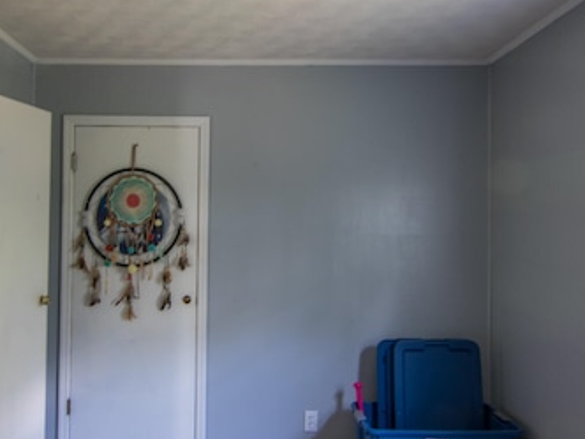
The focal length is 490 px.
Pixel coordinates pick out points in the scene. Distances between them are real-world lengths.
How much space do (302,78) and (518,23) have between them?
112 centimetres

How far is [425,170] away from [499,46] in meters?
0.75

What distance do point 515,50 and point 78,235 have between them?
2.62 metres

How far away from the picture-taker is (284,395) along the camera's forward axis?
2.85 metres

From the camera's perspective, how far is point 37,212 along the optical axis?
2.40m

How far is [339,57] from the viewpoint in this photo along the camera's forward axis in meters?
2.81

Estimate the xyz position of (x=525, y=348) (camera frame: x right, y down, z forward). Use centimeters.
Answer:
(114, 64, 256)

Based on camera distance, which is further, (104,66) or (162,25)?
(104,66)

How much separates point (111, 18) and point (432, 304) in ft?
7.52

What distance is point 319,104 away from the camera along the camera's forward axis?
2.89 m

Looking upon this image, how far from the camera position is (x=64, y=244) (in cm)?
277

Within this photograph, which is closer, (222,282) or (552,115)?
(552,115)

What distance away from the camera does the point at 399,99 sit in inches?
115

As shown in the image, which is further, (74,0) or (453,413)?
(453,413)

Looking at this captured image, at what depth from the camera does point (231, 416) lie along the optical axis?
9.28ft

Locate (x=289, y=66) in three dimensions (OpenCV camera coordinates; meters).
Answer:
(-0.03, -0.90, 2.87)

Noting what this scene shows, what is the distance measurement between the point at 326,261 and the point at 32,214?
1620mm

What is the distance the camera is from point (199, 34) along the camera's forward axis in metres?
2.44

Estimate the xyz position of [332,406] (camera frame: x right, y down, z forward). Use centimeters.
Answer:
(21, 108, 287)

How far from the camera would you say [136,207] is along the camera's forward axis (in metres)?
2.77

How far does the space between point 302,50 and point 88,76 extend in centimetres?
128
